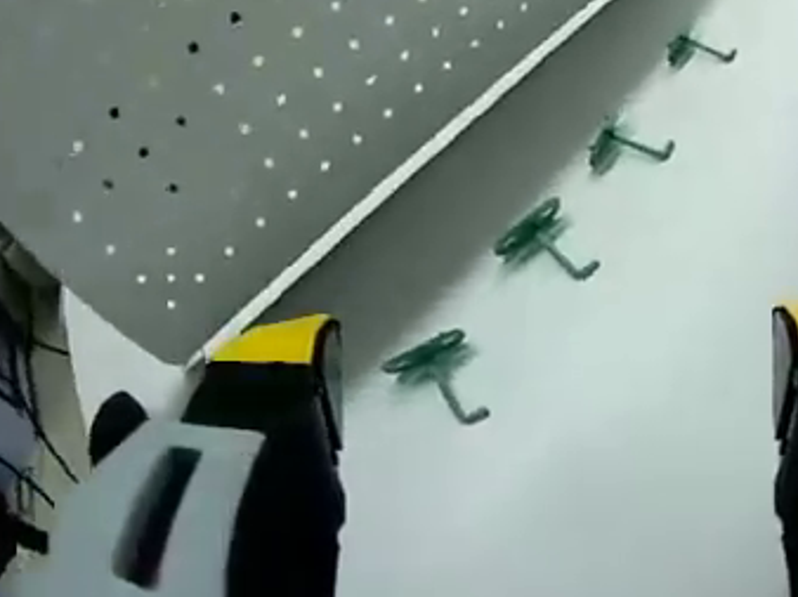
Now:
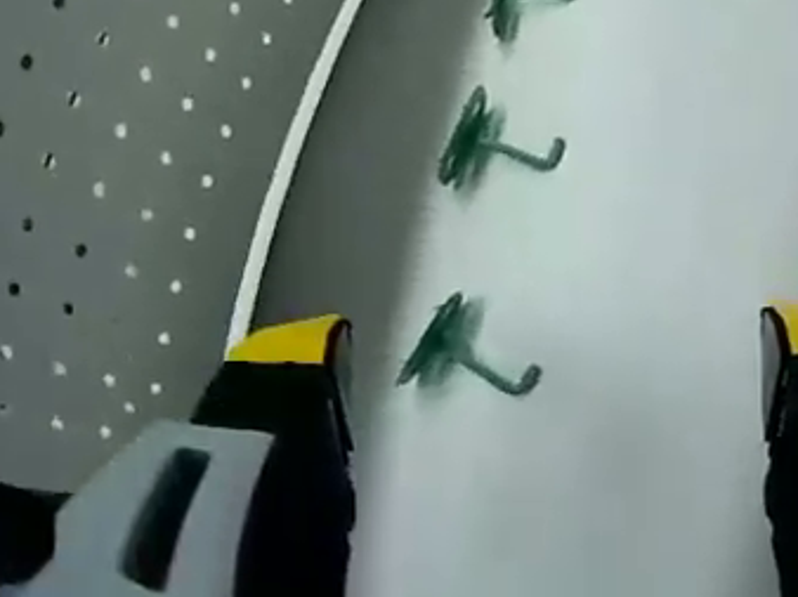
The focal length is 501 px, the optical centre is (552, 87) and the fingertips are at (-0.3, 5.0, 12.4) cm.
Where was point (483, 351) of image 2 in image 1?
[456, 382]
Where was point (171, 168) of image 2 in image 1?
[303, 141]
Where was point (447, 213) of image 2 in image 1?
[487, 277]
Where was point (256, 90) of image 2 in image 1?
[392, 121]
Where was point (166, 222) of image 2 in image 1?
[279, 177]
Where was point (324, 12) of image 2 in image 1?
[469, 88]
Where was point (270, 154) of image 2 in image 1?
[377, 173]
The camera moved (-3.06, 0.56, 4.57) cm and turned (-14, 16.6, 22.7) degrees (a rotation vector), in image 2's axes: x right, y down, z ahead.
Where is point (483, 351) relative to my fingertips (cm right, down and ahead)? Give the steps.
In image 1: (456, 382)
Lens distortion: too large to triangulate
Depth ≈ 17.2 cm
Right of the camera ≈ -2.7 cm
Down from the camera ≈ 10.1 cm
Offset = (right, down, depth) - fingertips = (-2.7, 10.1, 17.2) - (-0.3, 5.0, 12.4) = (-2.4, 5.1, 4.8) cm
Would closing now pinch that exact spot? no
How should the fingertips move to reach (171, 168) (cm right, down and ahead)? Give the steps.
In image 1: (303, 141)
Lens distortion: too large to triangulate
Depth ≈ 16.5 cm
Right of the camera ≈ -16.2 cm
Down from the camera ≈ 3.4 cm
Offset = (right, down, depth) - fingertips = (-16.2, 3.4, 16.5) - (-0.3, 5.0, 12.4) = (-15.9, -1.6, 4.1) cm
Would closing now pinch that exact spot? no
